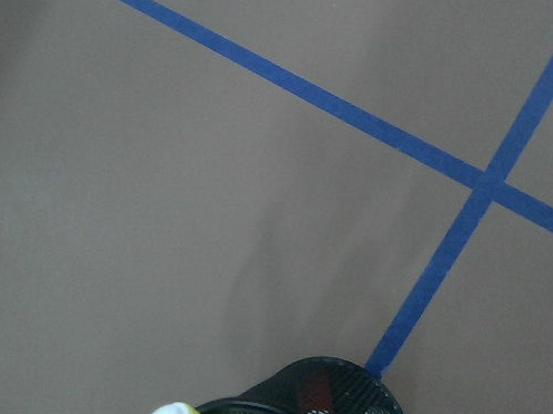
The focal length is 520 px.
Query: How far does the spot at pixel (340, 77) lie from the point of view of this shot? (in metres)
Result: 0.275 m.
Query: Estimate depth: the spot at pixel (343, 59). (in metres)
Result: 0.275 m.
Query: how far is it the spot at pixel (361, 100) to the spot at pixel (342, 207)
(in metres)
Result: 0.057 m.
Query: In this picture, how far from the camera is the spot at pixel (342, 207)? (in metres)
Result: 0.269 m.
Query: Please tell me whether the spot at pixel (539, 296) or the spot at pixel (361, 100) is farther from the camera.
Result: The spot at pixel (361, 100).
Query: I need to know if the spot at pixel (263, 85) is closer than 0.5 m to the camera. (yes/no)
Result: Yes.
